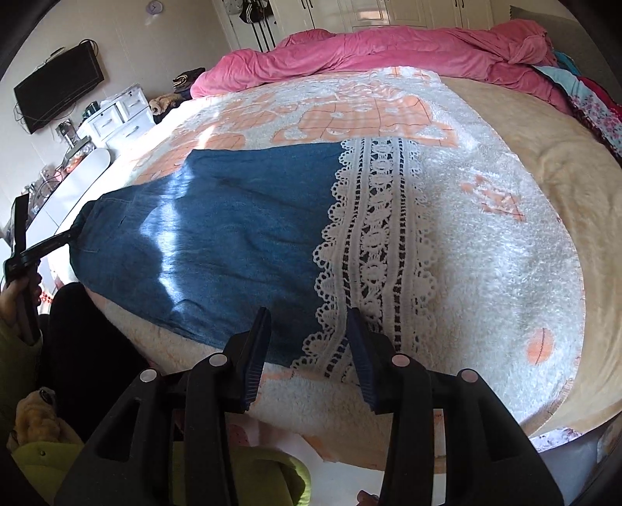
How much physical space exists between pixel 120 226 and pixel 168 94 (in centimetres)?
207.1

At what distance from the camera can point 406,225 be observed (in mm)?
152

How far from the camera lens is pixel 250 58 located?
663mm

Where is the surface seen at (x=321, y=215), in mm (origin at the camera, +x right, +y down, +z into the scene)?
(9, -31, 178)

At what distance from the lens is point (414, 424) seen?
0.05m

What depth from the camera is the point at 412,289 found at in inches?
4.96

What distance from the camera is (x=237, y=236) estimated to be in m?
0.18

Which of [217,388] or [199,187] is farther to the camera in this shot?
[199,187]

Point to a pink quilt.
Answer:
(389,50)

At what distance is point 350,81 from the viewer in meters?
0.47

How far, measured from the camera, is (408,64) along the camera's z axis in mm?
495

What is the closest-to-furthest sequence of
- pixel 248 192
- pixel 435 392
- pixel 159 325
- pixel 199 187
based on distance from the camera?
pixel 435 392
pixel 159 325
pixel 248 192
pixel 199 187

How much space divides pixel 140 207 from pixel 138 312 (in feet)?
0.51

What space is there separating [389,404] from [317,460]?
3.05 inches

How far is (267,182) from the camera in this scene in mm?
215

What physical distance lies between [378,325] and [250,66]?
0.97 m

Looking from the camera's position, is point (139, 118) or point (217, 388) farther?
point (139, 118)

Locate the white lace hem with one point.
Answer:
[373,241]

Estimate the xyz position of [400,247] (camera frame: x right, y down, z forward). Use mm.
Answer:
(57, -6, 143)
